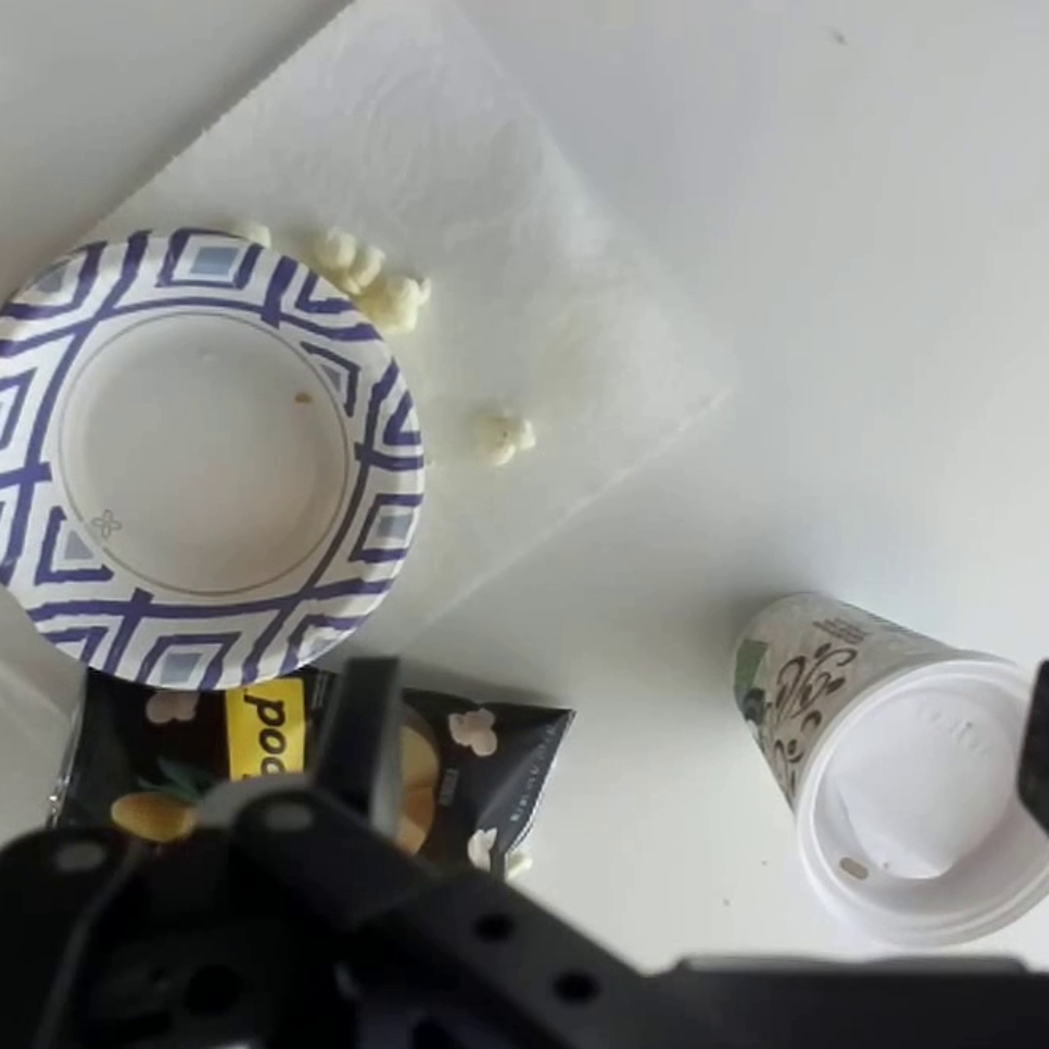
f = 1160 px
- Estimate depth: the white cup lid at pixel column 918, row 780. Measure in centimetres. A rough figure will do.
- 36 cm
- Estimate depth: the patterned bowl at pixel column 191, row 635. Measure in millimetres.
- 403 mm
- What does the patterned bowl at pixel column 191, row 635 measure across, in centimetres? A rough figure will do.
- 15 cm
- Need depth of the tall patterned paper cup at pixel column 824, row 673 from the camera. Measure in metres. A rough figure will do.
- 0.37 m
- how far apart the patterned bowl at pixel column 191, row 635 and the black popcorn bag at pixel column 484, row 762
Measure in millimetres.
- 113 mm
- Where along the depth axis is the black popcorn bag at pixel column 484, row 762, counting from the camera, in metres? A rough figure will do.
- 0.42 m
